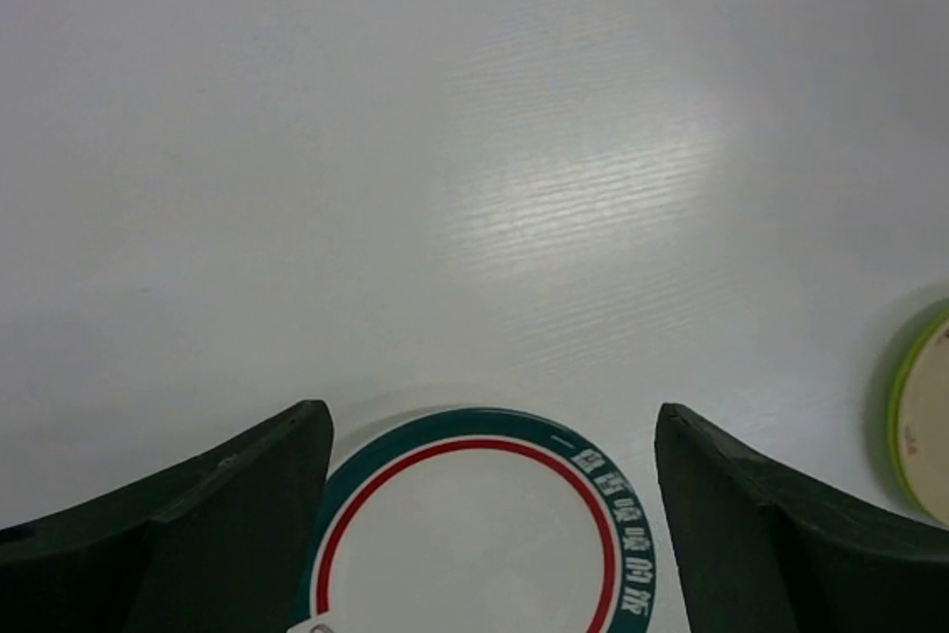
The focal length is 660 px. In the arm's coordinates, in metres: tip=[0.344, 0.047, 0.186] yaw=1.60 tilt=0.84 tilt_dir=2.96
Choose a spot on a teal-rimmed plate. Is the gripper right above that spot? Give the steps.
Teal-rimmed plate: at (476, 590)
Going straight down, the gripper lands at: (418, 334)
Error right in the image: about 0.028 m
Error up in the image: about -0.137 m
Image right, in the arm's axes = (cos(yaw), sin(yaw)) = (cos(1.60), sin(1.60)) = (-0.029, 1.000)
Image up, in the arm's axes = (-sin(yaw), cos(yaw)) = (-1.000, -0.029)
Move = error right * image right + error up * image up = 0.028 * (-0.029, 1.000) + (-0.137) * (-1.000, -0.029) = (0.136, 0.032) m
New position = tip + move = (0.344, 0.047) + (0.136, 0.032) = (0.480, 0.079) m
Length of the move = sqrt(0.136^2 + 0.032^2) = 0.140 m
Lined up (within 0.02 m)? 0.140 >= 0.02, so no
